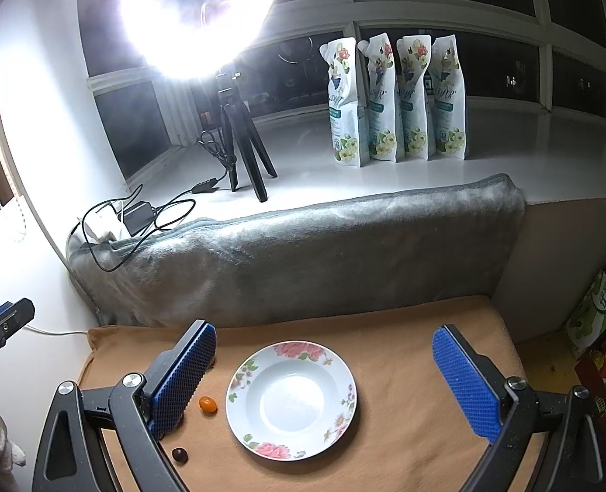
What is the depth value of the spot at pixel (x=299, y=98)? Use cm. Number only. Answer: 91.2
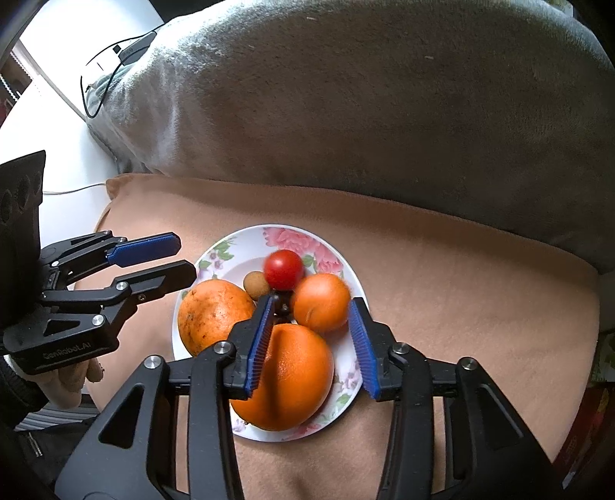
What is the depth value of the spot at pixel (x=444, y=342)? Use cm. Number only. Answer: 14.4
